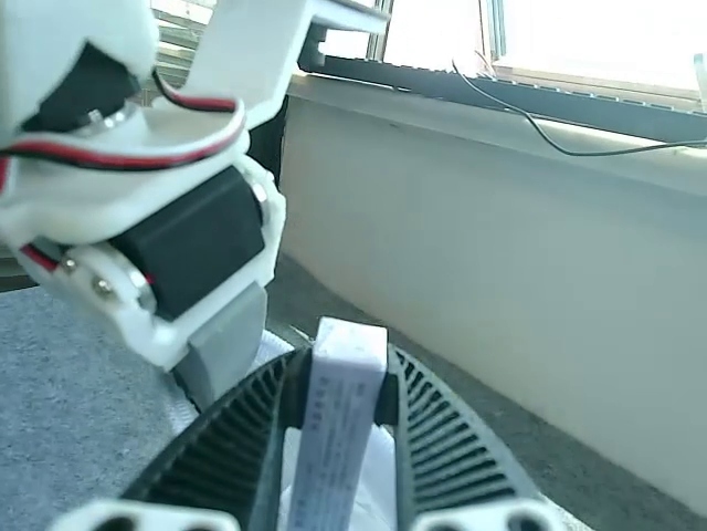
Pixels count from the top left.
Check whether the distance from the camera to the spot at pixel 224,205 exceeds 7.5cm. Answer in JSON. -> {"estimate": true}
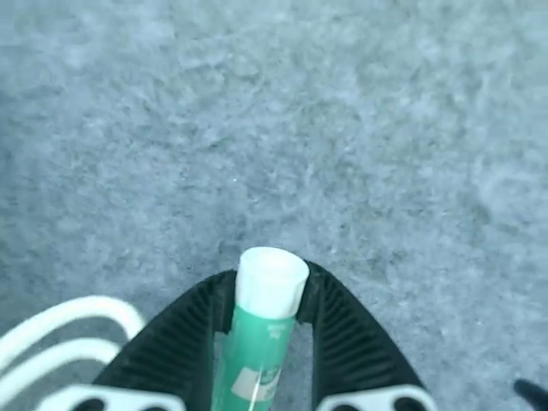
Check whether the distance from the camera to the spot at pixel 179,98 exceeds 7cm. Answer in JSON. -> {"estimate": true}
